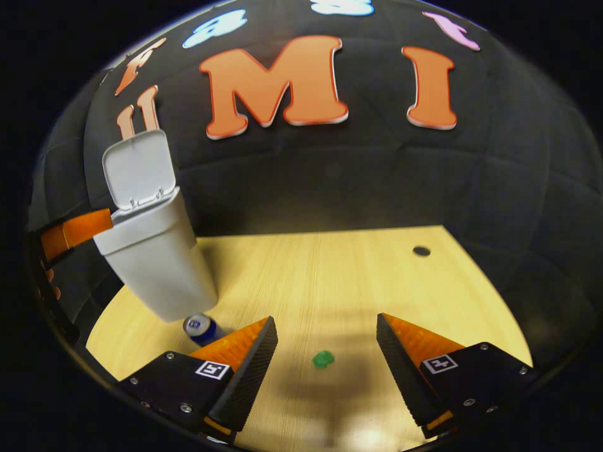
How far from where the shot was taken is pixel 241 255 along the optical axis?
0.529m

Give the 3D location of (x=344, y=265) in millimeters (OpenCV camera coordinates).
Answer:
(99, 103, 447)

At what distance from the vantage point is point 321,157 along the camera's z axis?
1.524ft

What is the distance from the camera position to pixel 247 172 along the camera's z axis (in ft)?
1.650

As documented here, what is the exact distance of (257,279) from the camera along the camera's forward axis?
1.424ft

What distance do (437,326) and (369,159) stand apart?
445 mm

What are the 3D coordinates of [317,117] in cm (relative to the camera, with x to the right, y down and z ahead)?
(3.1, -28.8, 40.3)

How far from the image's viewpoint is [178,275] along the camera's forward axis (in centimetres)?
31.2

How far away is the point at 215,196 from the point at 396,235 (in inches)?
21.48

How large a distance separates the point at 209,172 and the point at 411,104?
0.576 meters

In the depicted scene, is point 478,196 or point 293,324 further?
point 478,196

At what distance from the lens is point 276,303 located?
361 mm

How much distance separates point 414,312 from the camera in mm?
288

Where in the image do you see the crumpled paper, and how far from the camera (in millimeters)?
[323, 359], 237 millimeters

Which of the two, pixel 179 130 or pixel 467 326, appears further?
pixel 179 130

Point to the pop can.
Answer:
(200,328)

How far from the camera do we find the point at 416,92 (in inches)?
13.16

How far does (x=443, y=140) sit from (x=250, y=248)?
641 mm

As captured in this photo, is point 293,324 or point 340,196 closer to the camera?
point 293,324
